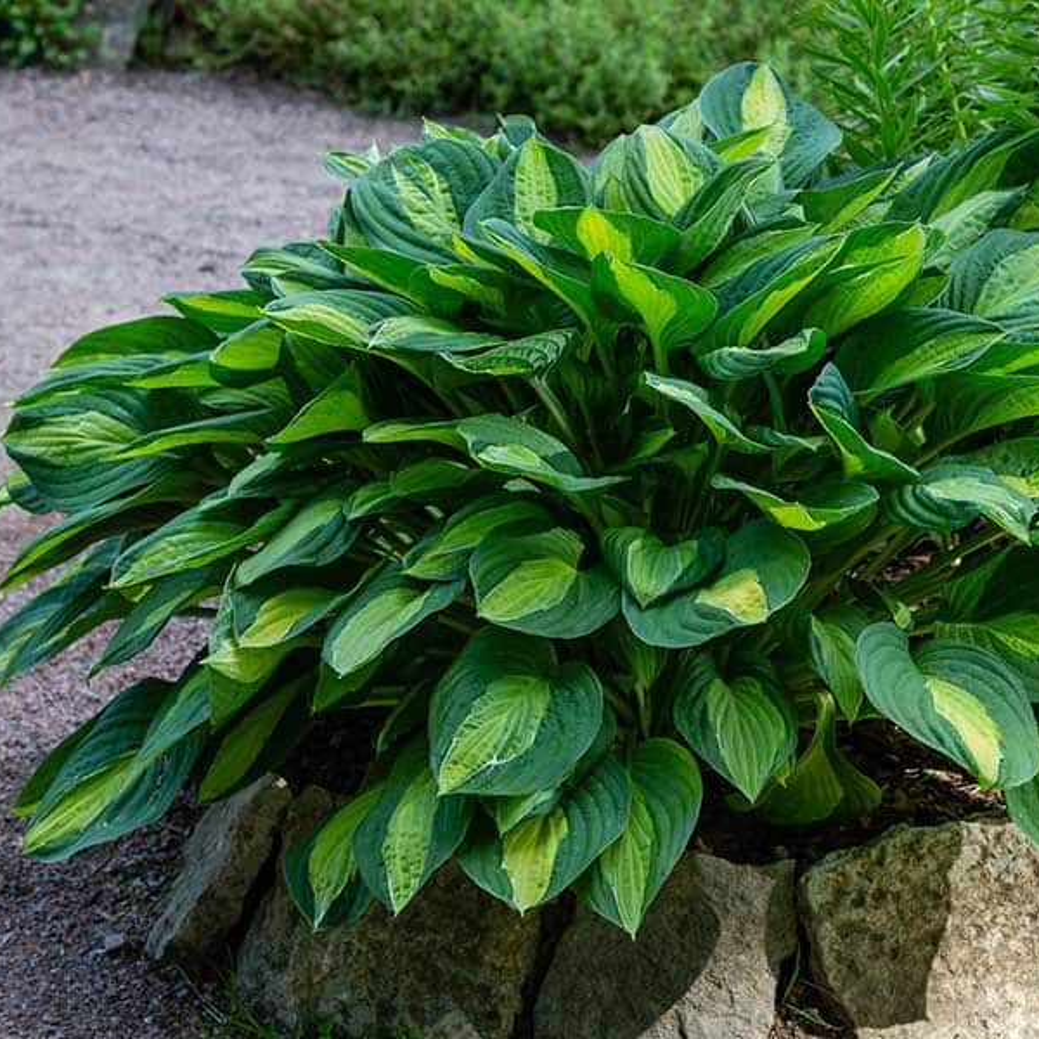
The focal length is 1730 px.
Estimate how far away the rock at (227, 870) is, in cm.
260.0
